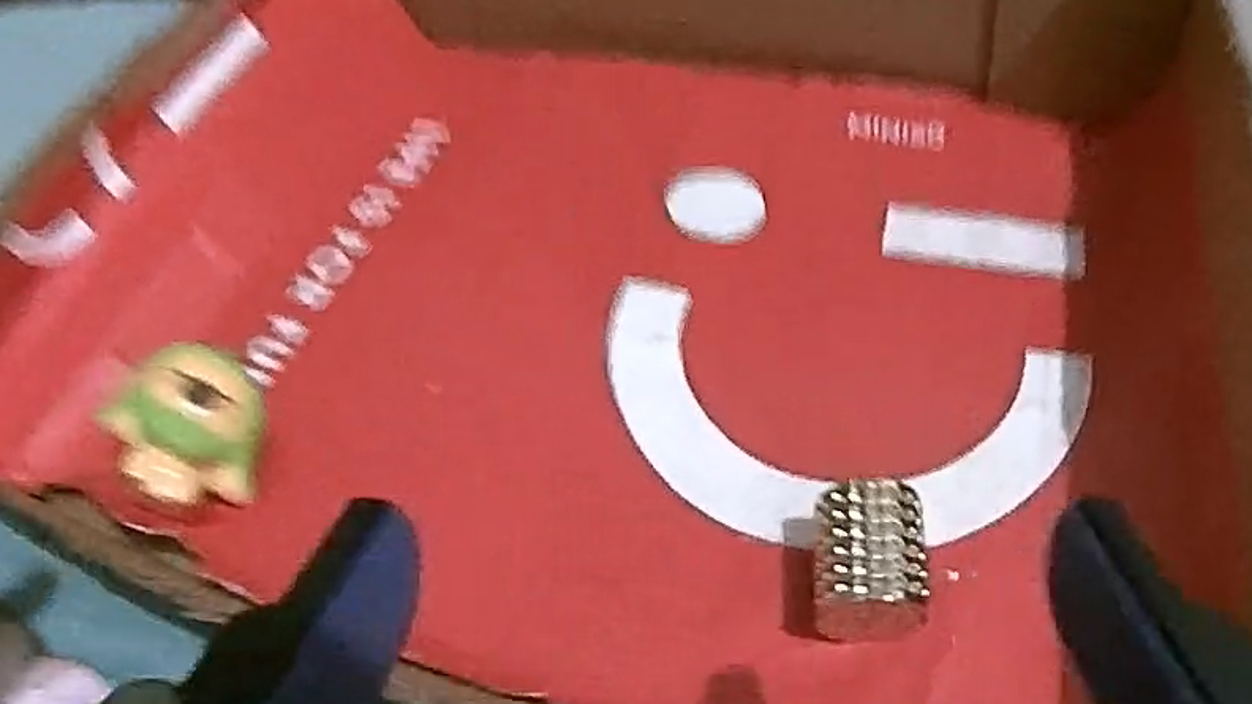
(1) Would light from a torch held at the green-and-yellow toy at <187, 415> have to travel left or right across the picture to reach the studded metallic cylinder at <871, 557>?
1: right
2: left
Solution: 1
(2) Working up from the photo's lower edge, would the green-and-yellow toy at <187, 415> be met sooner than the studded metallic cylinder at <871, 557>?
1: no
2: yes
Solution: 1
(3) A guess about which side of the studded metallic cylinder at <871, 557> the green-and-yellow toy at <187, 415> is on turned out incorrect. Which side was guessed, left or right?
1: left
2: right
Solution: 2
